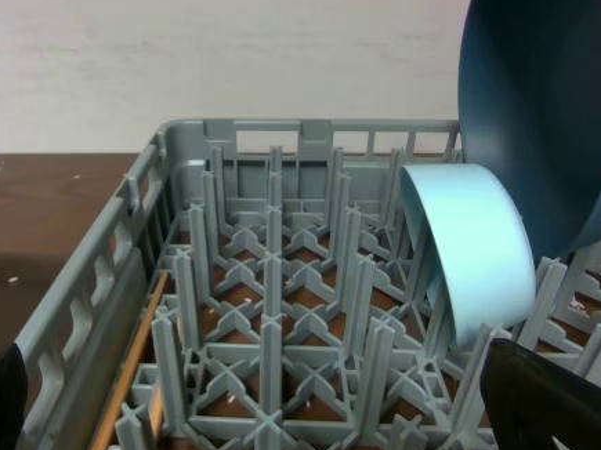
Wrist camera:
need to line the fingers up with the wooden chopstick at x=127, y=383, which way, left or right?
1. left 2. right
1
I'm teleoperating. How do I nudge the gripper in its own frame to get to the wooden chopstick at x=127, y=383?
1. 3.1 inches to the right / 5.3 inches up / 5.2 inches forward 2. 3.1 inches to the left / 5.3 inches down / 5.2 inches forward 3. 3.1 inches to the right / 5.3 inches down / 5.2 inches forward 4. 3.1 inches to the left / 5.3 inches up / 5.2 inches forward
2
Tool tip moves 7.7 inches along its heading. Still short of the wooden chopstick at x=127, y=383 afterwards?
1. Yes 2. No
2
